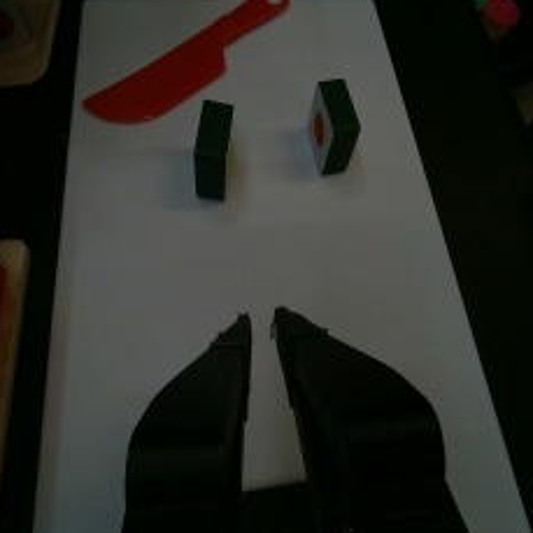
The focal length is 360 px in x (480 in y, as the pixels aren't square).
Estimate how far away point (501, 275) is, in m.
0.228
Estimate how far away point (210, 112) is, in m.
0.210
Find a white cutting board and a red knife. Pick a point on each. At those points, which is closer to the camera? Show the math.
White cutting board: at (152, 273), depth ≈ 21.1 cm
Red knife: at (166, 82), depth ≈ 25.6 cm
Comparison: 21.1 < 25.6
Closer to the camera: white cutting board
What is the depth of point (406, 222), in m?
0.235
